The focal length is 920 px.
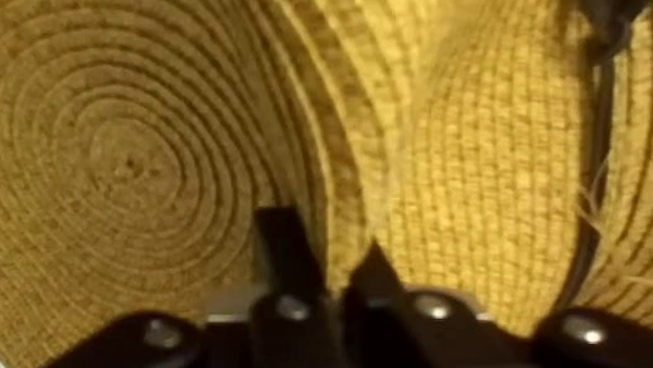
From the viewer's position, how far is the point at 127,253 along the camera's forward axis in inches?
7.57

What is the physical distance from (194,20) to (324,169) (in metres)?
0.035

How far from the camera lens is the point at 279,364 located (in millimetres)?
111

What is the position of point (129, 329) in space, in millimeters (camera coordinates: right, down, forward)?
(-26, 19, 119)

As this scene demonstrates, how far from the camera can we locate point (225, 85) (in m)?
0.162

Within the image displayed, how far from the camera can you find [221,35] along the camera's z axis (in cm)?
15.7

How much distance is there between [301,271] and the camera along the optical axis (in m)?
0.141

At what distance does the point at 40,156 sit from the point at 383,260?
3.13 inches

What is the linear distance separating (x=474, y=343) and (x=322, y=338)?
0.064ft

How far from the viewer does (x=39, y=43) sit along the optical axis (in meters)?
0.171

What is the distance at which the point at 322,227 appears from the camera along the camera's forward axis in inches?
6.02

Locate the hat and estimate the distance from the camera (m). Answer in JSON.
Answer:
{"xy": [144, 72], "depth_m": 0.169}

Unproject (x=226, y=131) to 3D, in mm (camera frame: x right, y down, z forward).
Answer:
(-18, -10, 168)

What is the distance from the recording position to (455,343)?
124mm
